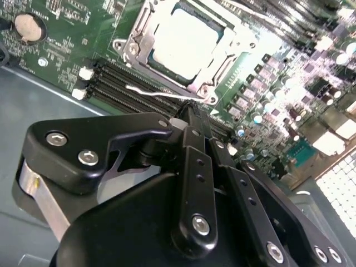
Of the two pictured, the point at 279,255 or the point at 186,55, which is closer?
the point at 279,255

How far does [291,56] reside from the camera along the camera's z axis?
0.182 meters

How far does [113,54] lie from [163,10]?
56 mm

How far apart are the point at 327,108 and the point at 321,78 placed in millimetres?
33

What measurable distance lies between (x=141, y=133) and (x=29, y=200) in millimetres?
50

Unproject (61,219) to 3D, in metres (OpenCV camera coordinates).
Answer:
(-0.035, 0.027, 0.066)

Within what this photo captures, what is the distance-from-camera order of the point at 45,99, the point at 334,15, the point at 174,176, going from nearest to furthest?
1. the point at 174,176
2. the point at 334,15
3. the point at 45,99

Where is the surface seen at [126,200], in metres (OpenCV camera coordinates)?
(-0.016, 0.022, 0.070)

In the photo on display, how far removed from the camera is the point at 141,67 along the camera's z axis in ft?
0.612

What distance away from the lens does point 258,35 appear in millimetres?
174

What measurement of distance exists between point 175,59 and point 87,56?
7.7cm

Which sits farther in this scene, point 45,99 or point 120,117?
point 45,99

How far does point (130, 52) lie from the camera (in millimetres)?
179

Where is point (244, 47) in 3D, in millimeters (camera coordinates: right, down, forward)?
(54, -68, 177)

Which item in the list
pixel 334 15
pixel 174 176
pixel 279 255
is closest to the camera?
pixel 279 255

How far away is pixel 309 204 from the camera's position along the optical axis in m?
0.191

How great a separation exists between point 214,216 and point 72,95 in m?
0.185

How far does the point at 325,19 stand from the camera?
6.32 inches

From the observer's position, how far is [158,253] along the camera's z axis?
2.33 inches

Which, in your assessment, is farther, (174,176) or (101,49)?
(101,49)

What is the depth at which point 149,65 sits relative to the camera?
185 mm

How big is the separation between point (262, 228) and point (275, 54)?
15.4 cm

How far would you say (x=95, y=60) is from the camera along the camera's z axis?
0.175m
